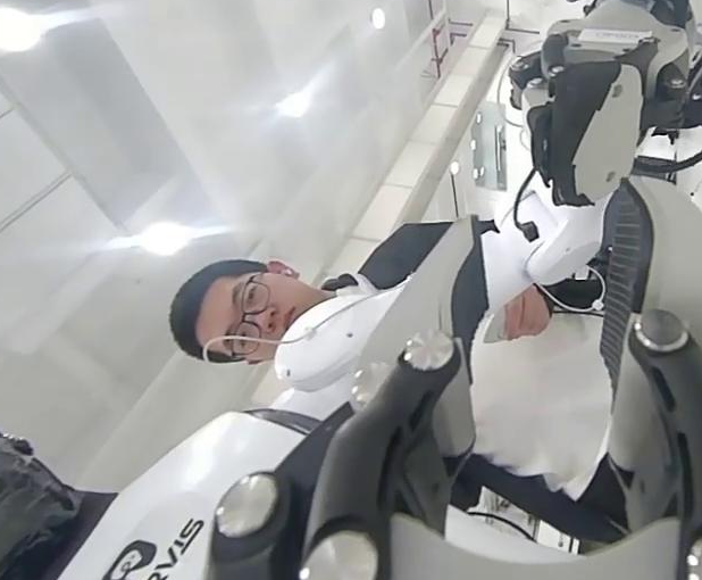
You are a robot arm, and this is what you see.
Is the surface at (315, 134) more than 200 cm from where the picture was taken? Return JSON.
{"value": true}
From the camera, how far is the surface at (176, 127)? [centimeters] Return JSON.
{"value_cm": 421.2}
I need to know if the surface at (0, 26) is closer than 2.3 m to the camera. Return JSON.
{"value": false}
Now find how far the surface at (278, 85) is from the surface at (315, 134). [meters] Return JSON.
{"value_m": 0.584}
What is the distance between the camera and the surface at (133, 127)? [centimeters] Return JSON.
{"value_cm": 410.8}
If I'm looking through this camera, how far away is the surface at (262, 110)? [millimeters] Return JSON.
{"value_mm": 4638}
